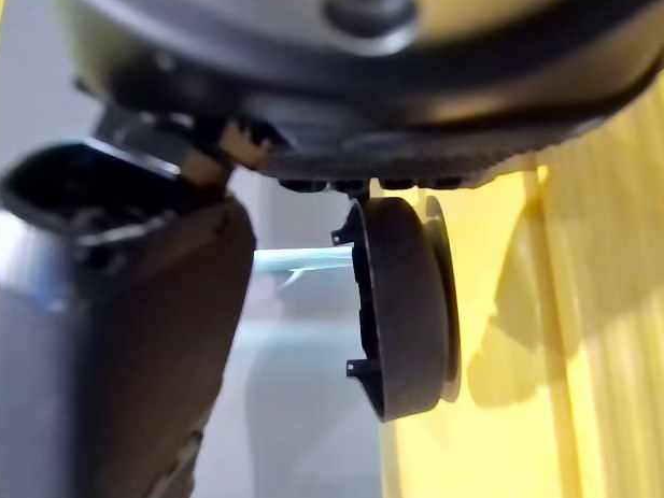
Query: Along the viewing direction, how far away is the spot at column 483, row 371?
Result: about 12.1 centimeters
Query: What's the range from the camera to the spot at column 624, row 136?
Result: about 7.3 centimeters
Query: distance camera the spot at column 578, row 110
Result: about 5.0 centimeters
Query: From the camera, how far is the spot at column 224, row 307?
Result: about 6.7 centimeters
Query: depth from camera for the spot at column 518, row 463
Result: about 10.1 centimeters
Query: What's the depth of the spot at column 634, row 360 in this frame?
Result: about 6.9 centimeters
